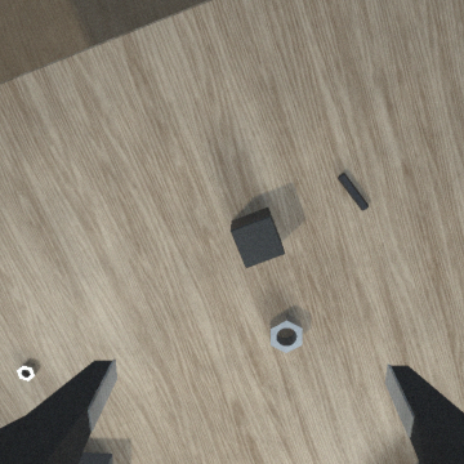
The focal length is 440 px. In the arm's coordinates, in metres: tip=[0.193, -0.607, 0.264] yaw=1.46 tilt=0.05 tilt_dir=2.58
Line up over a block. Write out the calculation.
Block: pixel (257, 237)
Going straight down, the gripper lands at: (246, 209)
Error right in the image ≈ 0.009 m
Error up in the image ≈ -0.017 m
Image right, in the arm's axes = (cos(yaw), sin(yaw)) = (cos(1.46), sin(1.46)) = (0.111, 0.994)
Image up, in the arm's axes = (-sin(yaw), cos(yaw)) = (-0.994, 0.111)
Move = error right × image right + error up × image up = 0.009 × (0.111, 0.994) + (-0.017) × (-0.994, 0.111) = (0.018, 0.007) m
Goal = tip + move = (0.193, -0.607) + (0.018, 0.007) = (0.211, -0.600) m
Distance to move = √(0.018² + 0.007²) = 0.019 m
Already lined up (within 0.02 m)? 0.019 < 0.02, so yes
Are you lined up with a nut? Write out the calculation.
Nut: pixel (285, 342)
Going straight down, the gripper lands at: (246, 209)
Error right in the image ≈ 0.042 m
Error up in the image ≈ -0.138 m
Image right, in the arm's axes = (cos(yaw), sin(yaw)) = (cos(1.46), sin(1.46)) = (0.111, 0.994)
Image up, in the arm's axes = (-sin(yaw), cos(yaw)) = (-0.994, 0.111)
Move = error right × image right + error up × image up = 0.042 × (0.111, 0.994) + (-0.138) × (-0.994, 0.111) = (0.142, 0.026) m
Goal = tip + move = (0.193, -0.607) + (0.142, 0.026) = (0.335, -0.581) m
Distance to move = √(0.142² + 0.026²) = 0.144 m
Lined up (within 0.02 m)? 0.144 ≥ 0.02, so no
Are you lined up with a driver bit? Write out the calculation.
Driver bit: pixel (353, 191)
Going straight down, the gripper lands at: (246, 209)
Error right in the image ≈ 0.100 m
Error up in the image ≈ 0.020 m
Image right, in the arm's axes = (cos(yaw), sin(yaw)) = (cos(1.46), sin(1.46)) = (0.111, 0.994)
Image up, in the arm's axes = (-sin(yaw), cos(yaw)) = (-0.994, 0.111)
Move = error right × image right + error up × image up = 0.100 × (0.111, 0.994) + 0.020 × (-0.994, 0.111) = (-0.009, 0.102) m
Goal = tip + move = (0.193, -0.607) + (-0.009, 0.102) = (0.184, -0.505) m
Distance to move = √((-0.009)² + 0.102²) = 0.102 m
Lined up (within 0.02 m)? 0.102 ≥ 0.02, so no
